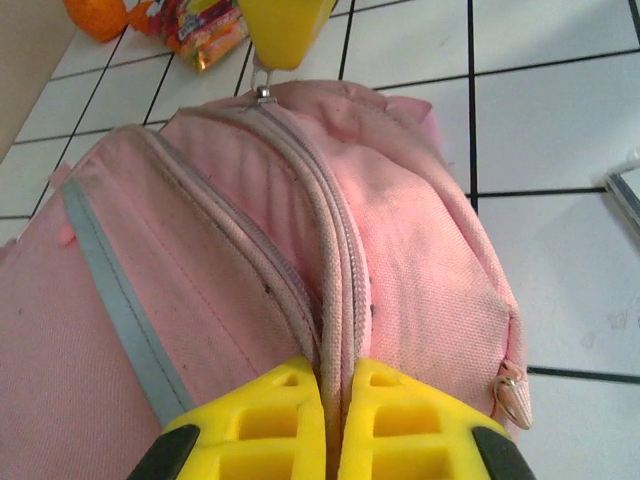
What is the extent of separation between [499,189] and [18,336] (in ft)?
0.850

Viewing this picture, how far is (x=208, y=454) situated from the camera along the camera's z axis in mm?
58

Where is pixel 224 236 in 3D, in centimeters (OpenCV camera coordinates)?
(-3.1, -0.2, 13.0)

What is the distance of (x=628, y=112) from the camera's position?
0.753 ft

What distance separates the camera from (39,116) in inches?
18.31

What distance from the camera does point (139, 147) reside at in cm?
17.6

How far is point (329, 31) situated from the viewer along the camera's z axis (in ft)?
1.161

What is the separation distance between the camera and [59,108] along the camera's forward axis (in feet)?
1.502

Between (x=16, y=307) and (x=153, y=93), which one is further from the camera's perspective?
(x=153, y=93)

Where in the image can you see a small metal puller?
(264,95)

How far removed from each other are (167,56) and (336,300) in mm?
431

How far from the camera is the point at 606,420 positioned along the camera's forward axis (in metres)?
0.173

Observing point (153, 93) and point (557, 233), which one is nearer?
point (557, 233)

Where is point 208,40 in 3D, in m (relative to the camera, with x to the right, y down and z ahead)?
(-0.103, -0.190, 0.370)

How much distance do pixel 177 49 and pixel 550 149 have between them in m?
0.348

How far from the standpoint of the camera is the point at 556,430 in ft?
0.582

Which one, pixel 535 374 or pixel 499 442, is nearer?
pixel 499 442

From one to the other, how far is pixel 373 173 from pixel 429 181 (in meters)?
0.019
